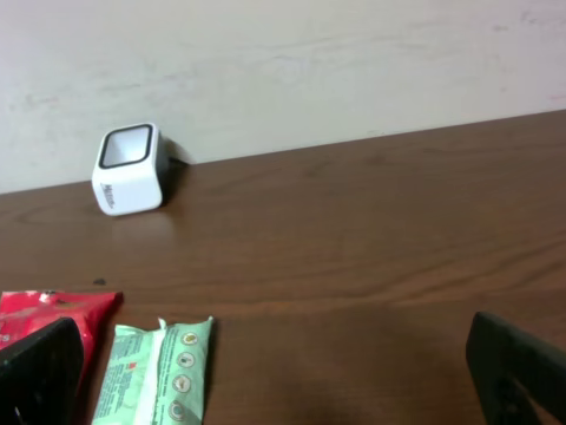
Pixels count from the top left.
Input: If the photo is trimmed a little at a time from the bottom, which of the red packet seen at <30, 308> or the pale green packet seen at <152, 384> gets cut off first?
Output: the pale green packet
Input: Which border of the image, left or right, is farther from the pale green packet seen at <152, 384>?
Output: right
Input: Asked which side of the pale green packet seen at <152, 384> the red packet seen at <30, 308> is on, which answer would be the truth, left or right?
Output: left
Input: If the gripper moved sideways into the red packet seen at <30, 308>, which side of the gripper, right or left, would trail behind the contact, as the camera sees it?
Output: right
